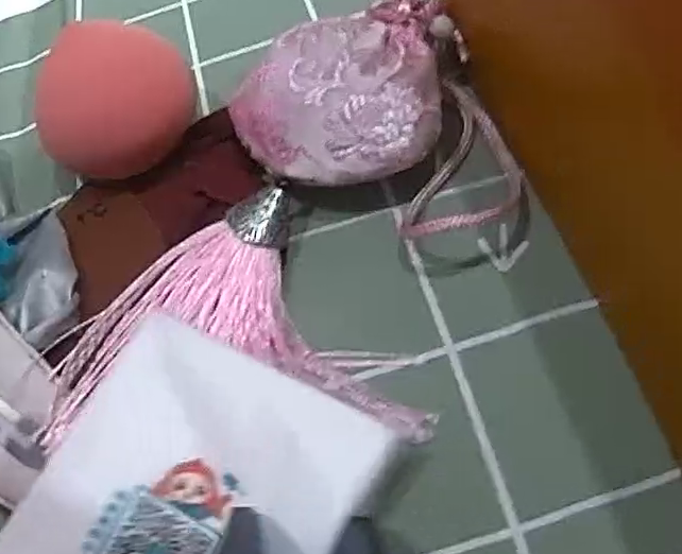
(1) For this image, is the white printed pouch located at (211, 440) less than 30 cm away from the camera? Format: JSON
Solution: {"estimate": true}
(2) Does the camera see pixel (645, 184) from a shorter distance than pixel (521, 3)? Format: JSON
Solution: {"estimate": true}
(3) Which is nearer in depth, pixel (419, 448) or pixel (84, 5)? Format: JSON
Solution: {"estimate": "pixel (419, 448)"}
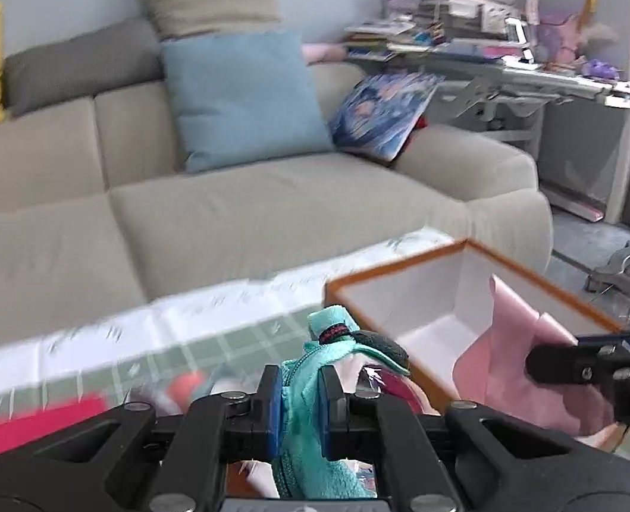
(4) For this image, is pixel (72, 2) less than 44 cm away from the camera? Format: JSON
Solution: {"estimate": false}
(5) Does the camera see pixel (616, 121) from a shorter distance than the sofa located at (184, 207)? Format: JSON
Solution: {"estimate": false}
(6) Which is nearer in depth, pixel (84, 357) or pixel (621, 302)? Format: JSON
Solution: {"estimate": "pixel (84, 357)"}
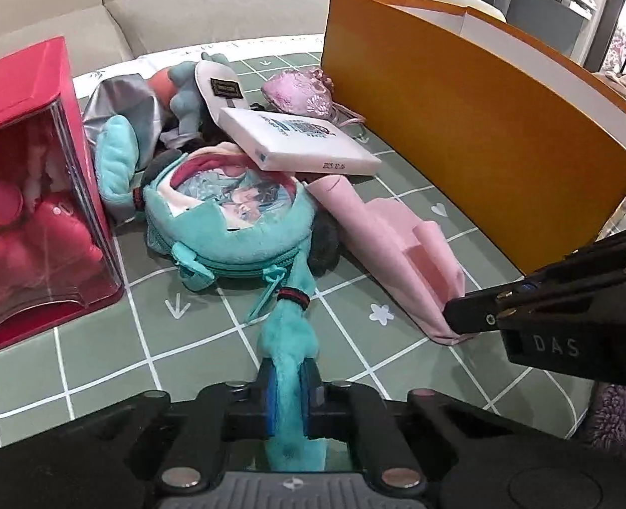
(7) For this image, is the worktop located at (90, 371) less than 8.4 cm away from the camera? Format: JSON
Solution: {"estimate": false}
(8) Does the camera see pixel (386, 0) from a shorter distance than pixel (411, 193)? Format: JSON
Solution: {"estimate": false}
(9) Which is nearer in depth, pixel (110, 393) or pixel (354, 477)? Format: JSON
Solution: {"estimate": "pixel (354, 477)"}
